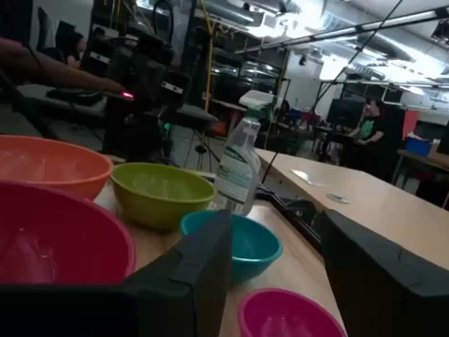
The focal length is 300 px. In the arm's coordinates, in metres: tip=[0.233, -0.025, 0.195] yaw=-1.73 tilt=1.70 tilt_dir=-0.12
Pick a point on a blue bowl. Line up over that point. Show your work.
Blue bowl: pixel (256, 242)
Spot straight below the gripper: below the picture
Offset right in the picture ≈ 0.054 m
Offset up in the picture ≈ 0.337 m
Picture right, in the arm's axes = (cos(yaw), sin(yaw)) = (cos(-1.73), sin(-1.73)) = (-0.159, -0.987)
Picture up, in the arm's axes = (-sin(yaw), cos(yaw)) = (0.987, -0.159)
Move = offset right × picture right + offset up × picture up = 0.054 × (-0.159, -0.987) + 0.337 × (0.987, -0.159) = (0.324, -0.107) m
Goal = tip + move = (0.233, -0.025) + (0.324, -0.107) = (0.557, -0.132) m
Distance to move = √(0.324² + (-0.107)²) = 0.341 m
Already lined up (within 0.02 m)? 0.341 ≥ 0.02, so no
